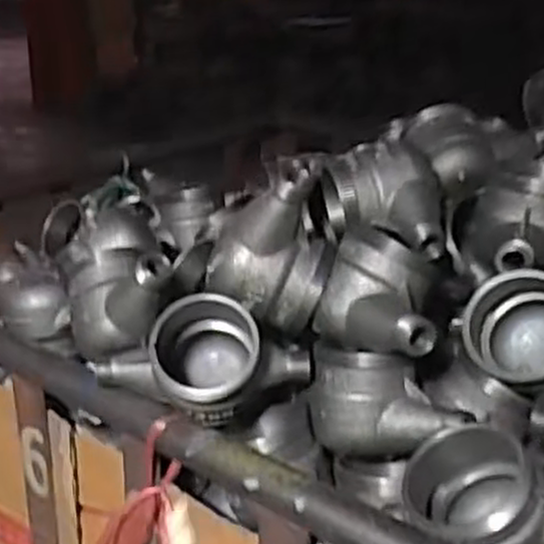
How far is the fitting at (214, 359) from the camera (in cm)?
60.1
